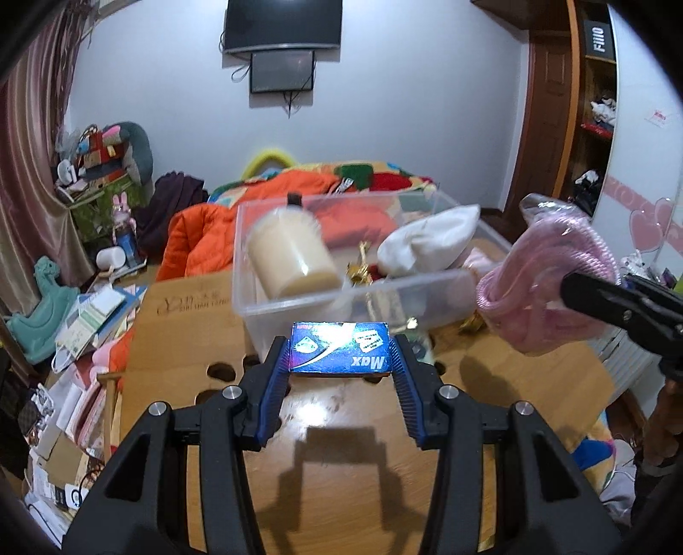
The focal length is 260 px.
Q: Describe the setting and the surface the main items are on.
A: The items are on a wooden table in a cluttered room with pale walls.
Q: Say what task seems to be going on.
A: moving items into or out of a bin
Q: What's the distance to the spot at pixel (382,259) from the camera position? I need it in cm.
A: about 25.5 centimetres
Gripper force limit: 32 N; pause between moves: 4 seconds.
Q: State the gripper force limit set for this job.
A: 32 N
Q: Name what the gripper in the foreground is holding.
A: a small blue box
